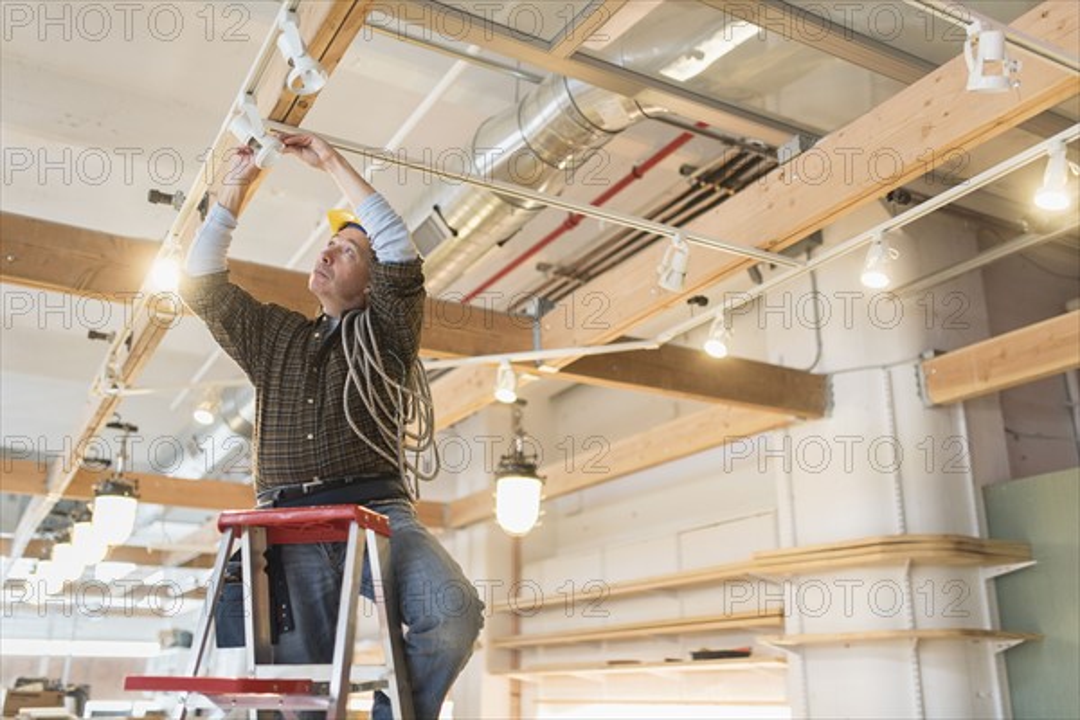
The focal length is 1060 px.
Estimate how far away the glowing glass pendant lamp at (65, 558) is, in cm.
696.1
